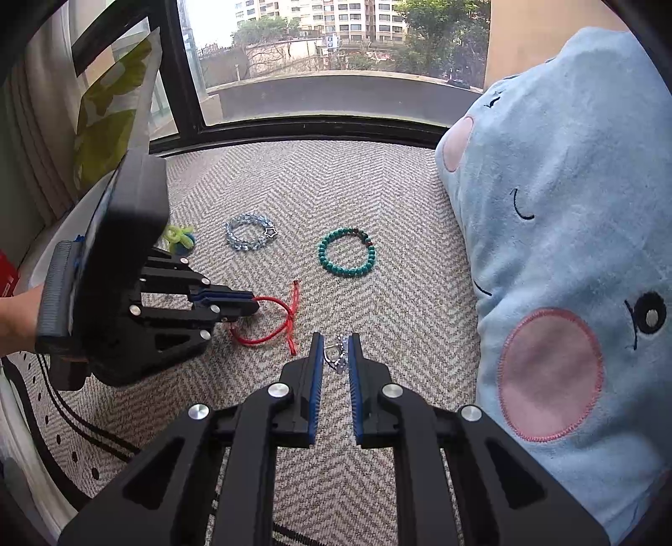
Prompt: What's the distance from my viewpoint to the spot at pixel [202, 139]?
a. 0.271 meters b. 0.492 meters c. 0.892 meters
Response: b

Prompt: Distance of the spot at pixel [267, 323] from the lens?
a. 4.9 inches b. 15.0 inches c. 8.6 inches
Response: c

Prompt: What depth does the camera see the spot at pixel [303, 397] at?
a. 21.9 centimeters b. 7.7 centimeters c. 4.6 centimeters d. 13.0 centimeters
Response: b

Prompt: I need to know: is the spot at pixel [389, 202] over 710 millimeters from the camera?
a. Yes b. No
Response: b

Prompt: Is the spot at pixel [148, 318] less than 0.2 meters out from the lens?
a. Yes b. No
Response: a

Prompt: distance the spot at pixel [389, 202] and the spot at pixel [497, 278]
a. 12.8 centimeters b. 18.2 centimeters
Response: b

